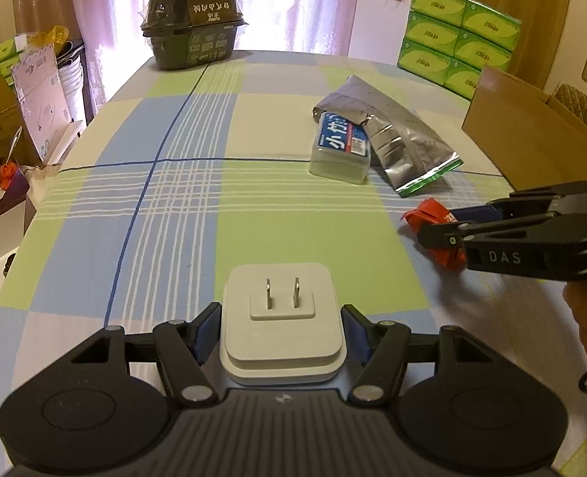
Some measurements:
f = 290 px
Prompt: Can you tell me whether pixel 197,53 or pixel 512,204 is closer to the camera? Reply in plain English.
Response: Pixel 512,204 is closer.

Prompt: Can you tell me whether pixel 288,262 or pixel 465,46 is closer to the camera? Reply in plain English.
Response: Pixel 288,262 is closer.

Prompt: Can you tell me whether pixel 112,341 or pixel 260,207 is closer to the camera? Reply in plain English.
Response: Pixel 112,341 is closer.

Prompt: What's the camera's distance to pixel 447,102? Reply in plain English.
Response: About 49.5 centimetres.

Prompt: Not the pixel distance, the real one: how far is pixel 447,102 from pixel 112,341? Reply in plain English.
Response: Somewhere around 64.4 centimetres.

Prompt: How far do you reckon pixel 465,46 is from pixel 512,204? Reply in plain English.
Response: Best guess: 55.3 centimetres.

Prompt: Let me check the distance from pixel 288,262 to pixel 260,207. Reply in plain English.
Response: Looks like 5.8 centimetres.

